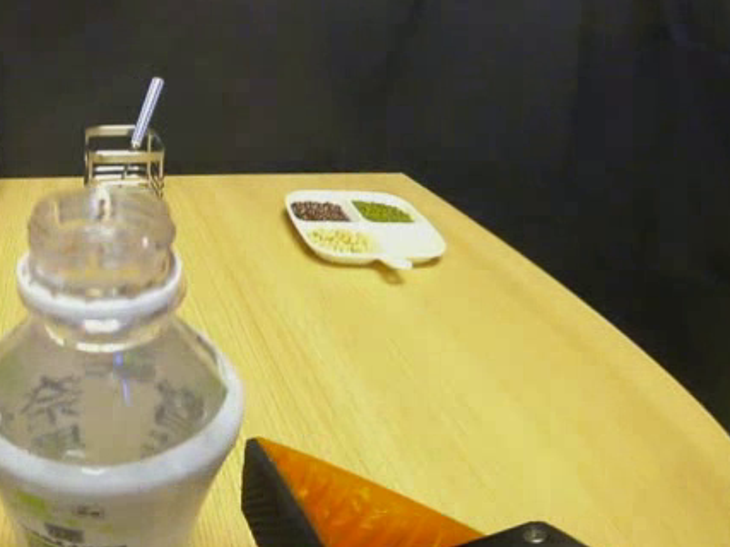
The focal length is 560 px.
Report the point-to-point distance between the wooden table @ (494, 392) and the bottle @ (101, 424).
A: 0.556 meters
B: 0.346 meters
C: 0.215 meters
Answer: B
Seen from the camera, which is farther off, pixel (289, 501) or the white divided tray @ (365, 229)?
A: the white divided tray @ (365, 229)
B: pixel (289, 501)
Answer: A
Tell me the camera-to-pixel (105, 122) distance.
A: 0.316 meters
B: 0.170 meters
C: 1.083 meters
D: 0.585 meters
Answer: D
